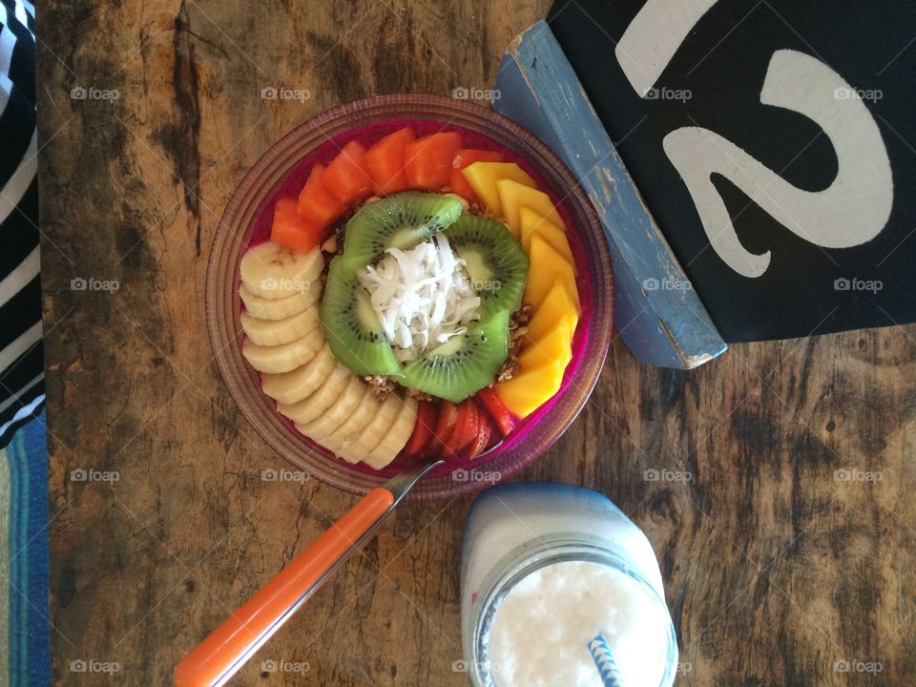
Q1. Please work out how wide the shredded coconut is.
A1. 4.3 cm.

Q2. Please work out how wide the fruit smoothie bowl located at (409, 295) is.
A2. 17.1 cm.

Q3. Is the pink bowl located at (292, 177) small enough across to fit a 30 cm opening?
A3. Yes.

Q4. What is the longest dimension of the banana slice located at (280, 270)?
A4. 3.5 cm.

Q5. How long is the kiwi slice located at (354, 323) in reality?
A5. 5.1 cm.

